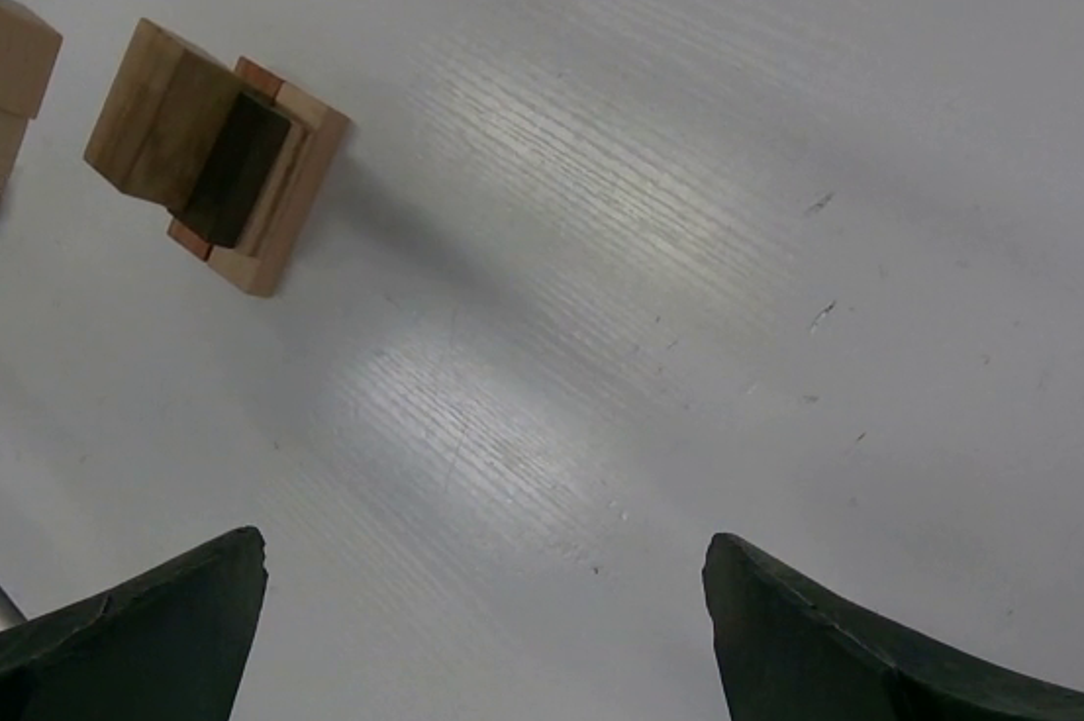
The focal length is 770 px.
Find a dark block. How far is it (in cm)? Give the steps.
Pixel: (240, 163)
Endpoints: (202, 237), (272, 103)
Span in the image = sqrt((272 - 202)^2 + (237 - 103)^2) = 151 px
Actual span ≈ 6.1 cm
Depth = focal length * actual span / span in the image = 770 * 6.1 / 151 = 31.1 cm
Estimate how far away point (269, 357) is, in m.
0.359
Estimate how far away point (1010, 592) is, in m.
0.236
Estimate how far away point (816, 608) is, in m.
0.102
